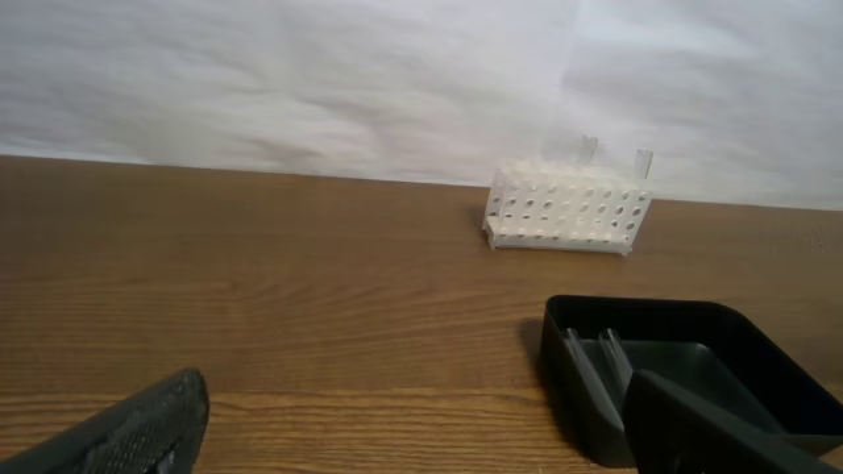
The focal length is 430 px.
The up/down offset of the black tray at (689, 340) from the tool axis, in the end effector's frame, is 18 cm down.
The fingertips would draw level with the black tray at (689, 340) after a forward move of 24 cm.
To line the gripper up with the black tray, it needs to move 25 cm right.
